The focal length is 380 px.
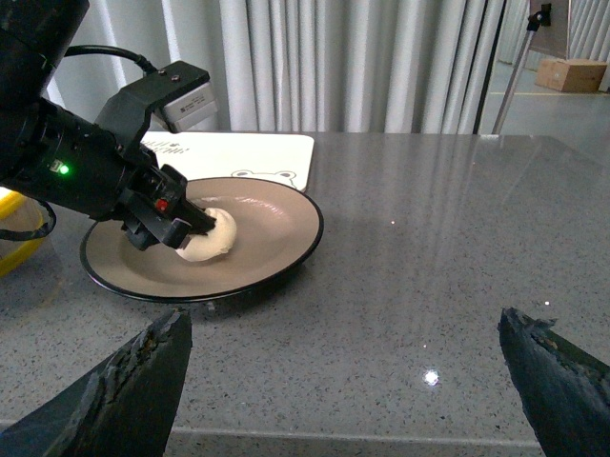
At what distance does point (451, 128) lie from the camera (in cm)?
79.5

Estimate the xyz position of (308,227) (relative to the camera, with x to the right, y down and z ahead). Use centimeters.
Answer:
(0.3, -0.6, 37.1)

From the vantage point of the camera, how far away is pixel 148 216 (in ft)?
0.942

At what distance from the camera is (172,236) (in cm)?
29.2

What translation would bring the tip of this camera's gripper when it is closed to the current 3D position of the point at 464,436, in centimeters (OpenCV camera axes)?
(8.9, 10.2, 12.9)

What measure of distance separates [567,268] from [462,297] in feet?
0.431

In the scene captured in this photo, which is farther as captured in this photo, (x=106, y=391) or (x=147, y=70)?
(x=147, y=70)

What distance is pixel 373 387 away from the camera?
26.1 cm

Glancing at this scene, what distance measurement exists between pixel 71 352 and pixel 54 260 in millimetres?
153

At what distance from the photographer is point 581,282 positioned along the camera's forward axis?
364 mm

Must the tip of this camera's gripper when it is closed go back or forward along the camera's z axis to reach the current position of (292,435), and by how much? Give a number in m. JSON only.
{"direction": "forward", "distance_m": 0.131}

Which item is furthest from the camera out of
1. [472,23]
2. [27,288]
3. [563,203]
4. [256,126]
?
[256,126]

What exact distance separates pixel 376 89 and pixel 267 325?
24.60 inches

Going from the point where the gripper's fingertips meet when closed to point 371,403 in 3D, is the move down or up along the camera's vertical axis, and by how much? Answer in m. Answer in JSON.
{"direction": "down", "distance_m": 0.090}

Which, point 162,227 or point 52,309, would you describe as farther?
point 52,309

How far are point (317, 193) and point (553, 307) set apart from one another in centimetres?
31.9

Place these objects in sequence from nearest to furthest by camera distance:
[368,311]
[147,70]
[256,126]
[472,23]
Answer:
[147,70] < [368,311] < [472,23] < [256,126]

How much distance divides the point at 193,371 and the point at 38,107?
19.9 centimetres

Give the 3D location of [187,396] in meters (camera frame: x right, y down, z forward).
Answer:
(-0.080, 0.111, 0.256)

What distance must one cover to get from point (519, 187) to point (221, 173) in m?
0.459

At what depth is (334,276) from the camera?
0.374m

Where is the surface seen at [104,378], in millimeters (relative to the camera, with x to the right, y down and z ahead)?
(-37, 27, 70)

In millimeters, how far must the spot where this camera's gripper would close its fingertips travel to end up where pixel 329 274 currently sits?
278

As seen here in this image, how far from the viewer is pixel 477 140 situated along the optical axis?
76.8 centimetres

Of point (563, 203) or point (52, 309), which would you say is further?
point (563, 203)

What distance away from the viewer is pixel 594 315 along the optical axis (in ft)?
1.062

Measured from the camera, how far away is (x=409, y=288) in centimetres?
35.9
